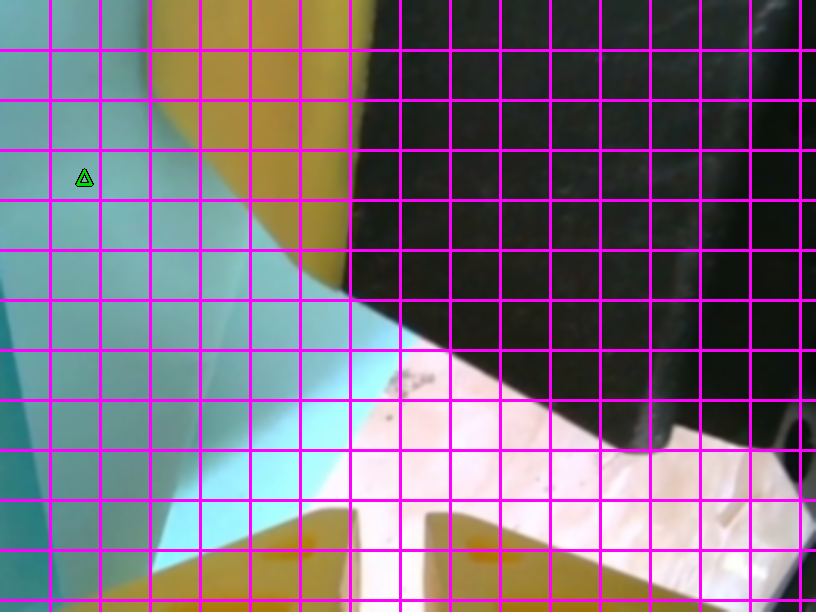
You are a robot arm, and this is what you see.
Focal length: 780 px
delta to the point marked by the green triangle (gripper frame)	left: 36 millimeters, up: 41 millimeters, forward: 16 millimeters
